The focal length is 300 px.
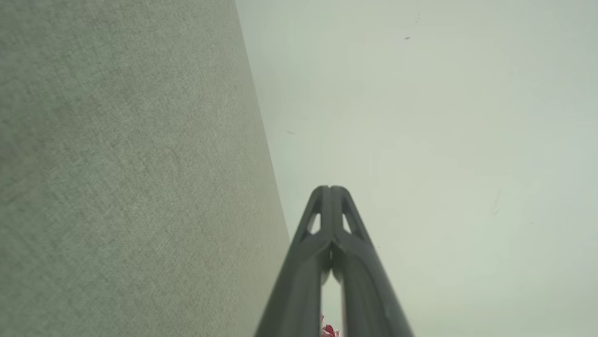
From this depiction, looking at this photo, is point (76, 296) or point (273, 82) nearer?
point (76, 296)

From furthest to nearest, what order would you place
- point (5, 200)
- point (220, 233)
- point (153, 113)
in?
1. point (220, 233)
2. point (153, 113)
3. point (5, 200)

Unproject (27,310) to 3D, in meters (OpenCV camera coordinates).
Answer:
(-0.114, 0.060, 0.126)

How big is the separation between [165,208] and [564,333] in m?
1.166

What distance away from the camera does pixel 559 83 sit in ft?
1.672

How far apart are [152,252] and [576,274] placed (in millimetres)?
1012

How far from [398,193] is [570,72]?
1.331 ft

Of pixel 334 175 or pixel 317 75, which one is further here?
pixel 334 175

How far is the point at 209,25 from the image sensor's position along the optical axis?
289 mm

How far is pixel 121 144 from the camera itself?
0.564 ft

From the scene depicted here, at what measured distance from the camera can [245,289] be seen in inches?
13.69

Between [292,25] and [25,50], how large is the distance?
46.5 cm

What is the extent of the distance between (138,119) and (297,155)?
505mm

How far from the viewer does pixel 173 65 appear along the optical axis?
222 mm

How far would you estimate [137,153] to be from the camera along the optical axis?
7.21 inches

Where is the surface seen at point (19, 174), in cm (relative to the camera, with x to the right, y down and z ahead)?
(-11.4, 0.2, 12.3)

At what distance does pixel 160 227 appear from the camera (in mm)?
202

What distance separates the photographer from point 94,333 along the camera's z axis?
0.155 meters

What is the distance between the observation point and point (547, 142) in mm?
574

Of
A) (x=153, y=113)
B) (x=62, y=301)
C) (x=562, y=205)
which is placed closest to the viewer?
(x=62, y=301)

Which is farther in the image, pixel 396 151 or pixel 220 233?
pixel 396 151

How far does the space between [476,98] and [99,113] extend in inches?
23.94

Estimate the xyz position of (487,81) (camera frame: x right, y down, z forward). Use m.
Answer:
(0.354, -0.165, 0.532)
